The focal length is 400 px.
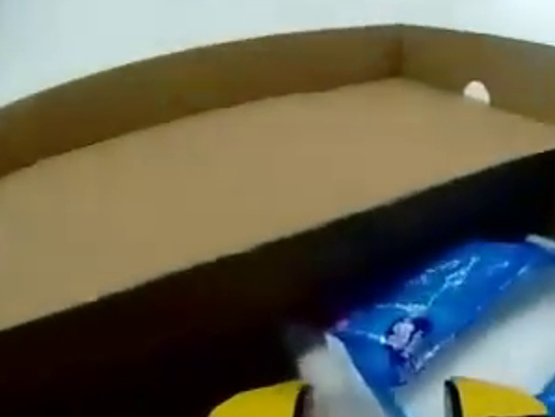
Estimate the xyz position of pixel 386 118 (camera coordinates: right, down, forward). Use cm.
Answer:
(4.9, -4.2, 17.4)

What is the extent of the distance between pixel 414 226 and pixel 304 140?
0.062 metres

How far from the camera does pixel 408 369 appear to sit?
0.365 ft

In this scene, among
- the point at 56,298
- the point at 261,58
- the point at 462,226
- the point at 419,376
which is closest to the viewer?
the point at 56,298

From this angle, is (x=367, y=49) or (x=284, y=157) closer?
(x=284, y=157)

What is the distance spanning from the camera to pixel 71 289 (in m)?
0.095

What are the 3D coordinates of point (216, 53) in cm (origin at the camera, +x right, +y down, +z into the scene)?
(-3.9, -8.9, 21.7)

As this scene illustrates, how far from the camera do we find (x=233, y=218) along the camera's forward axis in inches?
4.44

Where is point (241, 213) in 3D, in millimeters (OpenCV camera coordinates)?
(-11, 1, 115)

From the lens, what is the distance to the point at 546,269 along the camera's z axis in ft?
0.425

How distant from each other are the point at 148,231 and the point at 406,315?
85 millimetres

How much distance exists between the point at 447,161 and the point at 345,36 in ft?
0.478

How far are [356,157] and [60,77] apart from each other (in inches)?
10.71

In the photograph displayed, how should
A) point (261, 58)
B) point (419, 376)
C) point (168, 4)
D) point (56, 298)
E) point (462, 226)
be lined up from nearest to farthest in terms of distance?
1. point (56, 298)
2. point (419, 376)
3. point (462, 226)
4. point (261, 58)
5. point (168, 4)

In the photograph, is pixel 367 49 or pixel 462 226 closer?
pixel 462 226

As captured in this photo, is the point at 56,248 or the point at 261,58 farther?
the point at 261,58

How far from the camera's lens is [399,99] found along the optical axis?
0.201 m

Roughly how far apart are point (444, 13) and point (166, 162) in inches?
13.18

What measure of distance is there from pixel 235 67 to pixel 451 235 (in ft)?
0.518

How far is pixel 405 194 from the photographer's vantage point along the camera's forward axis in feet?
0.358

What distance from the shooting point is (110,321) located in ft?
0.326

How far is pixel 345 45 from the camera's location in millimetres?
236

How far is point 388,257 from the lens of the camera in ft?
0.423
